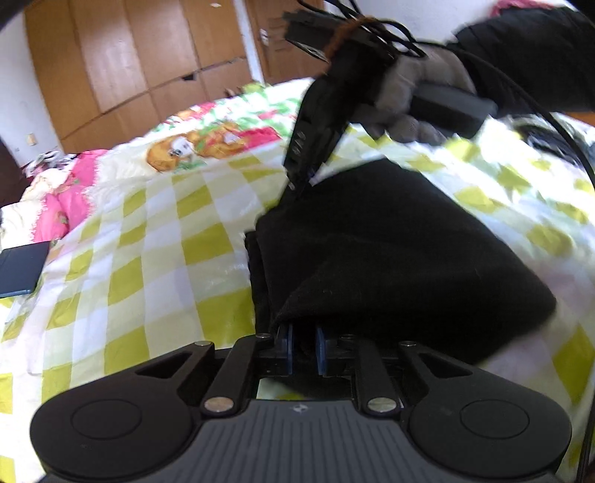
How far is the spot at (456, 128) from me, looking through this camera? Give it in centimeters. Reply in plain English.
The spot at (456, 128) sits 17.6 centimeters from the camera.

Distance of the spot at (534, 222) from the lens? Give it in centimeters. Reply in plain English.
The spot at (534, 222) is at a depth of 23.5 centimeters.

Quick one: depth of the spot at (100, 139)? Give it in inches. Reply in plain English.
The spot at (100, 139) lies at roughly 60.5 inches from the camera.

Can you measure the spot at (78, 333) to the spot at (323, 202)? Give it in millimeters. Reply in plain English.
The spot at (78, 333) and the spot at (323, 202) are 292 millimeters apart.

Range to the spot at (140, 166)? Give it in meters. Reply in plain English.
The spot at (140, 166) appears at a camera distance of 0.619 meters.

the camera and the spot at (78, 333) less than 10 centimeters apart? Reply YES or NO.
NO.

